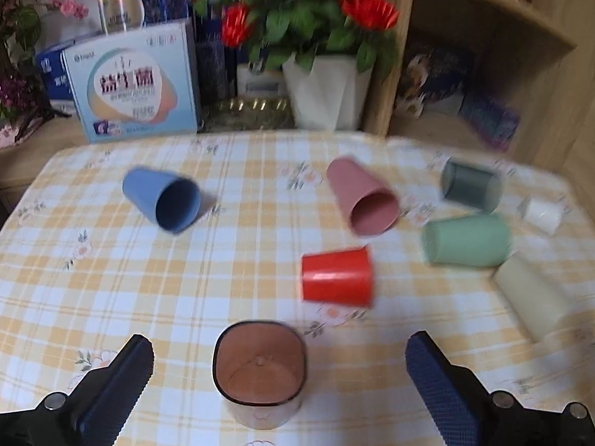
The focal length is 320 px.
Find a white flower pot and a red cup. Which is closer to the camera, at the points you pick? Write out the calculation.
White flower pot: at (326, 96), depth ≈ 47.6 cm
Red cup: at (340, 277), depth ≈ 27.8 cm
Depths: 27.8 < 47.6
Closer: red cup
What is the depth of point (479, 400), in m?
0.067
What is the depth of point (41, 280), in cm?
31.9
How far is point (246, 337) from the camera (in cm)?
20.0
